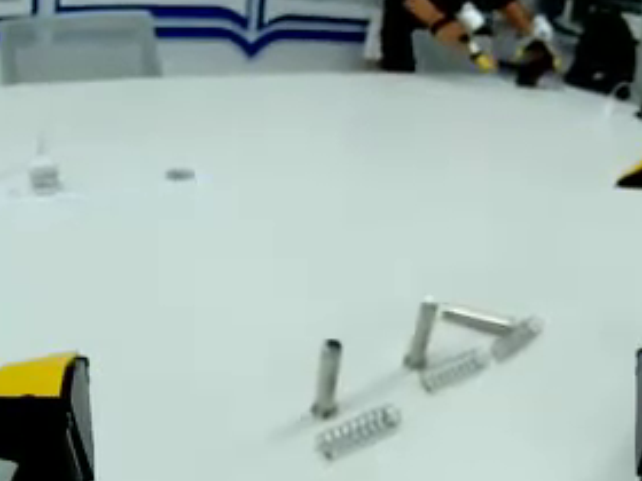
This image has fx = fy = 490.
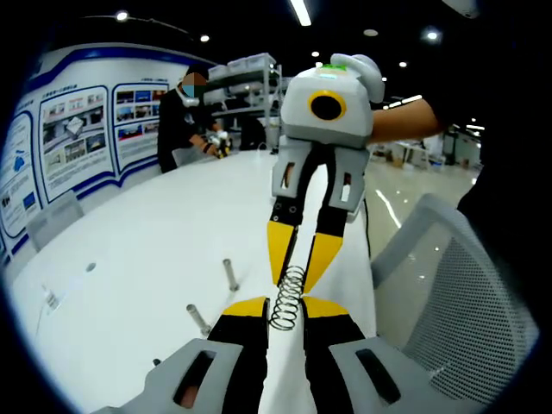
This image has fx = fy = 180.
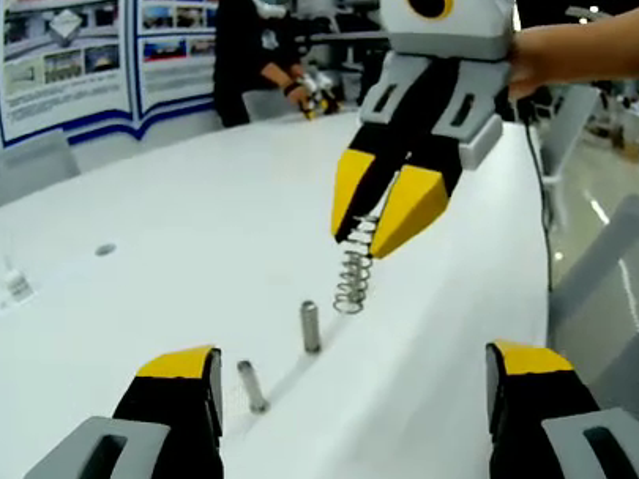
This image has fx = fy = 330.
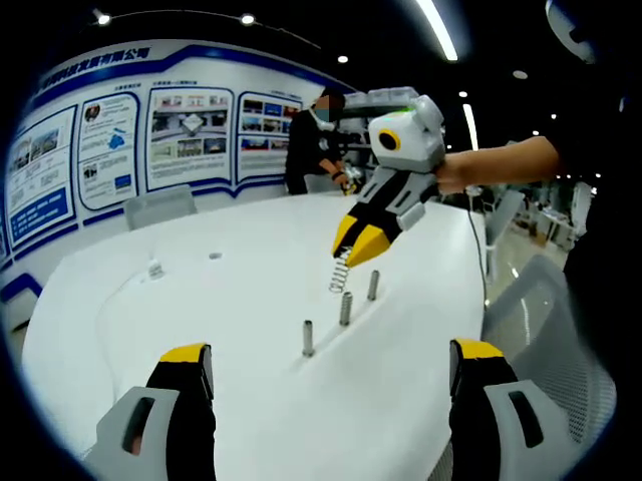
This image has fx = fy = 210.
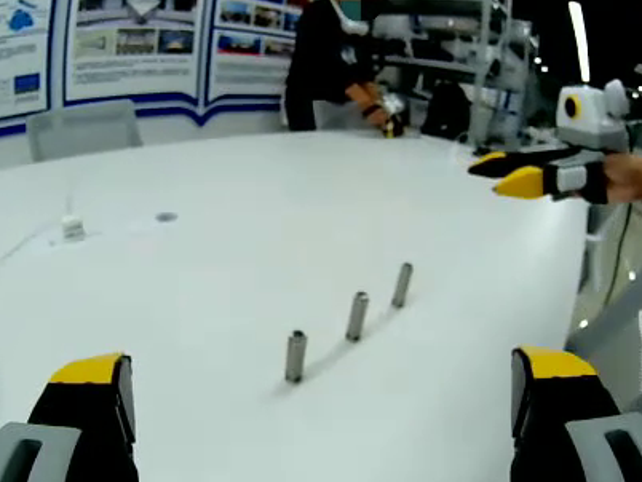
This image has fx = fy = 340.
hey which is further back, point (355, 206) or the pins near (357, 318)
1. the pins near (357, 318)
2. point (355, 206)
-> 2
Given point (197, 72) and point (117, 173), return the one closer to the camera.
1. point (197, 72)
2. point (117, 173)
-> 2
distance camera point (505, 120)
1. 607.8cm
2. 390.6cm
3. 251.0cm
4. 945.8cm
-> 3
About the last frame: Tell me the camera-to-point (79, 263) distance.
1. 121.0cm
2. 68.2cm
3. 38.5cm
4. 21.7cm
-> 3
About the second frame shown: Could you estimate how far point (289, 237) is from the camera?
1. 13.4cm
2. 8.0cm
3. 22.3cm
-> 1
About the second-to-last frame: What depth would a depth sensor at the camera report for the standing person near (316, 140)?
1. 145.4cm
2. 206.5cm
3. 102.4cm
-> 1
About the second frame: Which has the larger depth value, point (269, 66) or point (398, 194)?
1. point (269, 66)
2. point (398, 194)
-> 2
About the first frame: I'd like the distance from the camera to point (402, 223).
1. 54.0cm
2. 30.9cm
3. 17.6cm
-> 1
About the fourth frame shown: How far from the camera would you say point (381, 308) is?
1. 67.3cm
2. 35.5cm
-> 2
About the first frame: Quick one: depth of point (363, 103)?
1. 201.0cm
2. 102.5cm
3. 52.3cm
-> 2
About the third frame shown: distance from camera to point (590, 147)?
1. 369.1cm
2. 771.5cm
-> 1
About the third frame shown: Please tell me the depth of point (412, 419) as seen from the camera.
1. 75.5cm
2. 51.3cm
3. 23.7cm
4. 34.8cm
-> 3
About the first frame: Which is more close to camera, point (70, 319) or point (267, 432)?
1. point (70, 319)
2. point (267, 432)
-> 2
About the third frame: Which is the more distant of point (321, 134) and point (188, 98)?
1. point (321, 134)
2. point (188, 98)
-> 2
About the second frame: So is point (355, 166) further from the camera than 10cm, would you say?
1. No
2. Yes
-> 2
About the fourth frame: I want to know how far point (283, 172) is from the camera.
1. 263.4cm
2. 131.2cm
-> 1
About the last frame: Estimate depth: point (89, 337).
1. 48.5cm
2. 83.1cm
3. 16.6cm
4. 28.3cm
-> 4
